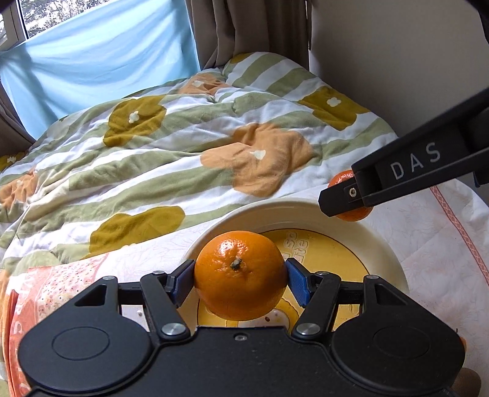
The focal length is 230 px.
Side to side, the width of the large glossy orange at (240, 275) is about 5.4 centimeters.
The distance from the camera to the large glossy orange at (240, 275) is 12.0 centimeters.
